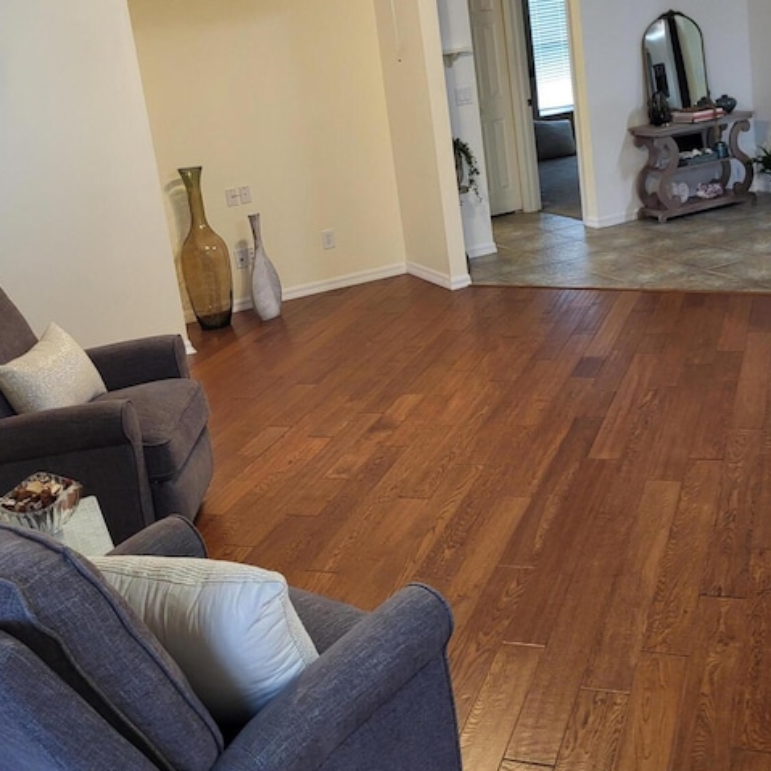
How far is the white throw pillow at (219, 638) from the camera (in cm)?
160.8
